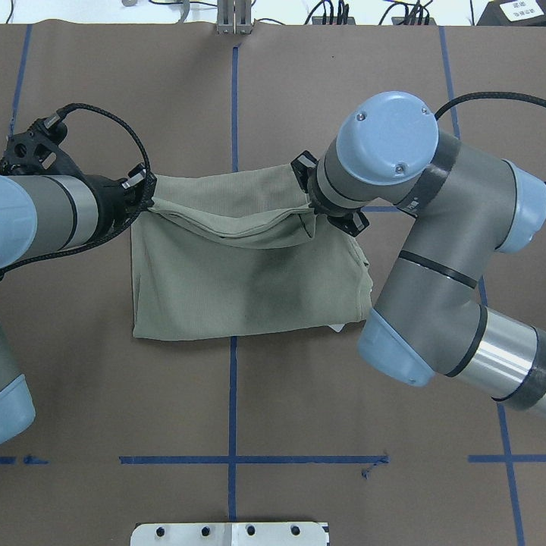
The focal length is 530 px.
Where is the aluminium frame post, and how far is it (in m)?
(233, 17), 0.992 m
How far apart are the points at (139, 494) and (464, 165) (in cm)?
59.4
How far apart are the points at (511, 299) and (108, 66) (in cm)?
82.5
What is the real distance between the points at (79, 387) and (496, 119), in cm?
85.9
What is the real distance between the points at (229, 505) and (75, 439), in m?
0.239
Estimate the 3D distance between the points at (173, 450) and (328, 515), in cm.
23.5
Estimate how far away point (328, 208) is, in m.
0.610
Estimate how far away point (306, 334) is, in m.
0.822
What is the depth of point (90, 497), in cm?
73.7
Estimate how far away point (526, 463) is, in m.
0.761
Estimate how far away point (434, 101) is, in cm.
98.2
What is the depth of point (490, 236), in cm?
46.6
